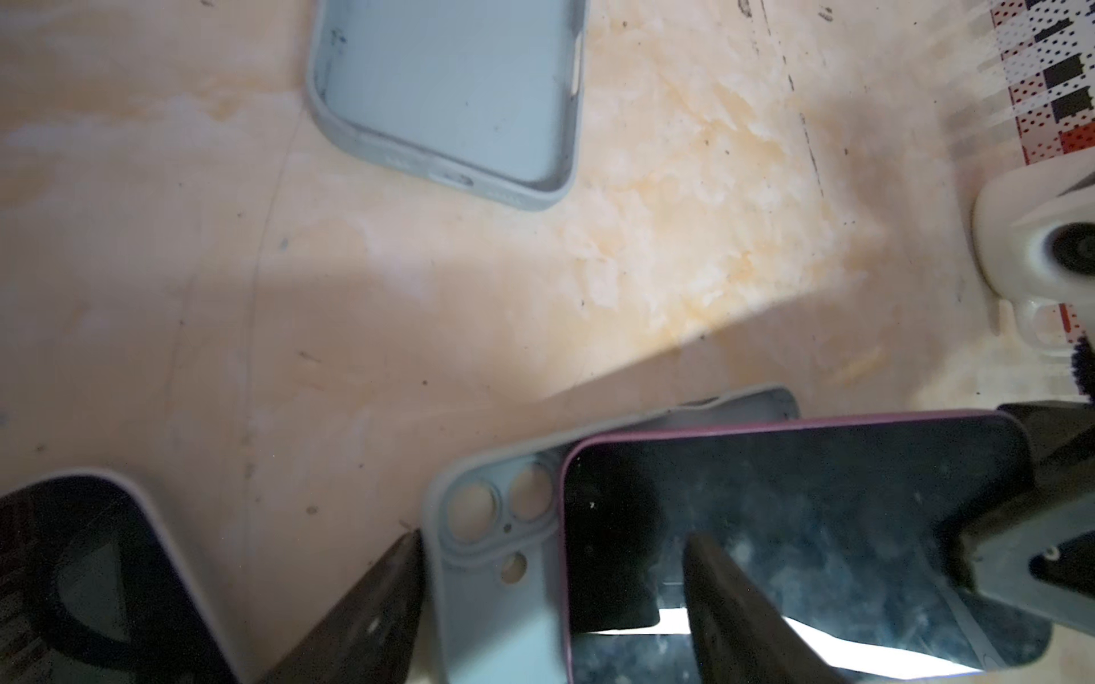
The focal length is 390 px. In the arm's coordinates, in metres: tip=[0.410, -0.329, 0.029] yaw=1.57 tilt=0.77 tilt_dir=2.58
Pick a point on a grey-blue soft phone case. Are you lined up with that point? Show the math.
Grey-blue soft phone case: pixel (492, 591)
Going straight down, the gripper lands at: (523, 537)
Offset right in the picture ≈ -0.009 m
Offset up in the picture ≈ -0.012 m
Picture right, in the arm's axes = (cos(yaw), sin(yaw)) = (cos(1.57), sin(1.57)) = (0.001, 1.000)
Picture up, in the arm's axes = (-sin(yaw), cos(yaw)) = (-1.000, 0.001)
Move = offset right · picture right + offset up · picture up = -0.009 · (0.001, 1.000) + (-0.012) · (-1.000, 0.001) = (0.012, -0.009) m
Goal = tip + move = (0.410, -0.329) + (0.012, -0.009) = (0.422, -0.338) m
Distance to move = √(0.012² + (-0.009)²) = 0.015 m
Lined up (within 0.02 m)? 0.015 < 0.02, so yes
